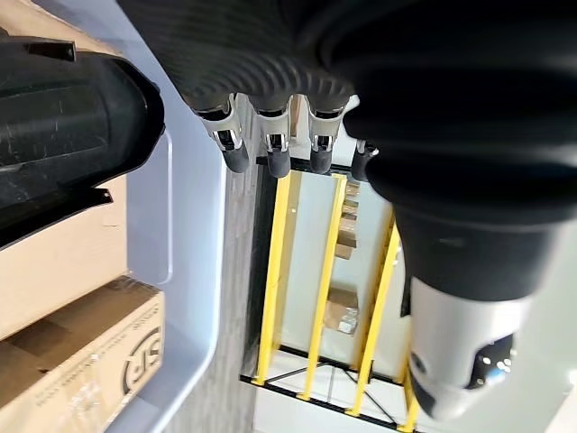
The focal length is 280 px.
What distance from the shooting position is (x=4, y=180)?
0.191 meters

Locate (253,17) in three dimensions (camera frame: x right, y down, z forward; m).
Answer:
(-0.009, -0.046, 0.061)

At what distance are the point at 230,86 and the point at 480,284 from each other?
0.088 meters

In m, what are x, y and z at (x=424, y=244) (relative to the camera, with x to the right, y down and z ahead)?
(0.030, 0.003, 0.065)

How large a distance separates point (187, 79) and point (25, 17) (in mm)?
201

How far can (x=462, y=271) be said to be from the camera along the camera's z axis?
6.1 centimetres

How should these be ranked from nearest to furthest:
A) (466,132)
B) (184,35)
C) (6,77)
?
(466,132)
(184,35)
(6,77)

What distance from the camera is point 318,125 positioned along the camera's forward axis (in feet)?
0.492

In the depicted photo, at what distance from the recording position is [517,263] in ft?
0.186

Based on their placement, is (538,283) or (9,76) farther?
(9,76)

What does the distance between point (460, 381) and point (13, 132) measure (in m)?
0.283

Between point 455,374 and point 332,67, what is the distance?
8.1 centimetres

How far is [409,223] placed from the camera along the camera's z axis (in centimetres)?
6.5

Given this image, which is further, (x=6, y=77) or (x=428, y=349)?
(x=6, y=77)

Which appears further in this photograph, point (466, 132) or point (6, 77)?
point (6, 77)

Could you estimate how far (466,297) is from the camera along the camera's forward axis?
64mm

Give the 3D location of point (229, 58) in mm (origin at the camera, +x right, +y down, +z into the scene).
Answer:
(-18, -47, 76)

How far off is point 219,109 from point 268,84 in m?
0.040

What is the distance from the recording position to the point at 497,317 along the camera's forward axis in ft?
0.210

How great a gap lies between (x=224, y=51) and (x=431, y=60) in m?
0.052

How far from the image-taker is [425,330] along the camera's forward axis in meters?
0.076

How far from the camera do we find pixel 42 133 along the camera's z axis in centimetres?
20.9

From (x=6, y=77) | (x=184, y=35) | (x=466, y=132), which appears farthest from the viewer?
(x=6, y=77)
